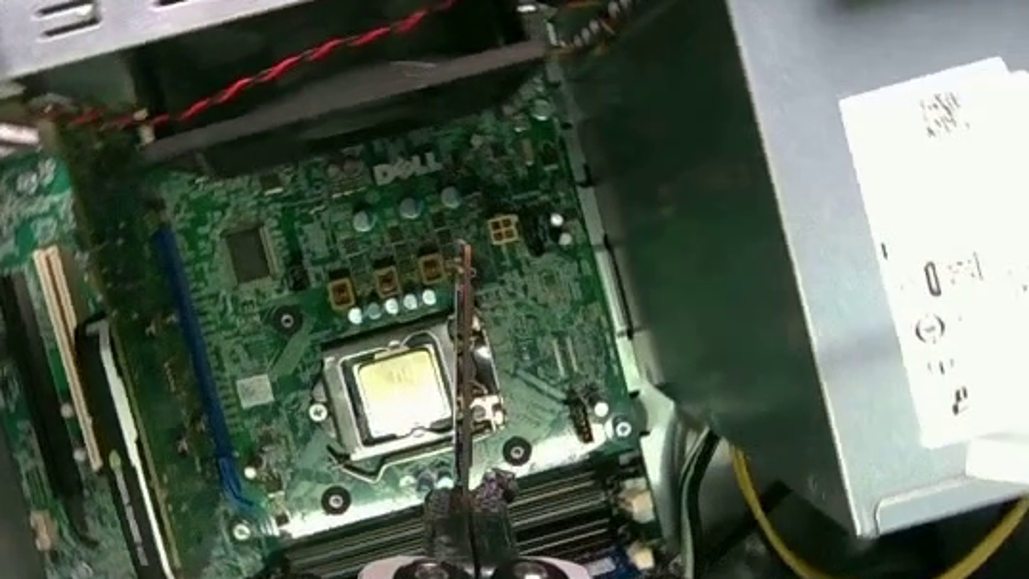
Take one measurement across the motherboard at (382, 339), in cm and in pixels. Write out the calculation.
True span ≈ 24.5 cm
Endpoints: (0, 408), (606, 299)
Apparent span = √((606 - 0)² + (408 - 299)²) = 616 px
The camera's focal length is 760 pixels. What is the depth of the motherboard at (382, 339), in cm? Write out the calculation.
Depth = focal length · true span / apparent span = 760 · 24.5 / 616 = 30.2 cm
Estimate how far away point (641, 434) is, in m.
0.317
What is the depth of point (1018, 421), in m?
0.164
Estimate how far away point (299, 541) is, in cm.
30.3
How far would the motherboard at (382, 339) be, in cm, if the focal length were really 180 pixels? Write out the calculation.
Depth = focal length · true span / apparent span = 180 · 24.5 / 616 = 7.2 cm
